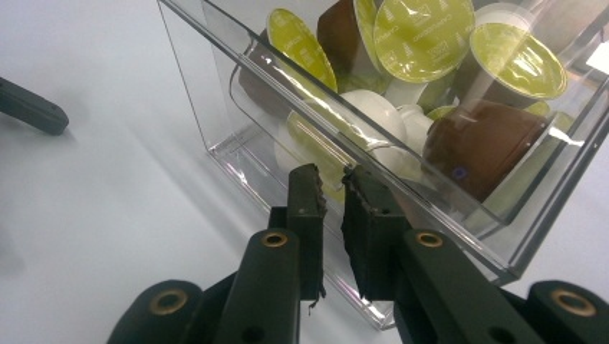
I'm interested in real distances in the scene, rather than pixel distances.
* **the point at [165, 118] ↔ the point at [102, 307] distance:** 13.2 centimeters
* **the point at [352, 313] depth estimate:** 16.7 centimeters
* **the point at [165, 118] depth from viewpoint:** 23.3 centimeters
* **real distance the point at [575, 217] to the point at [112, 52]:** 37.7 centimeters
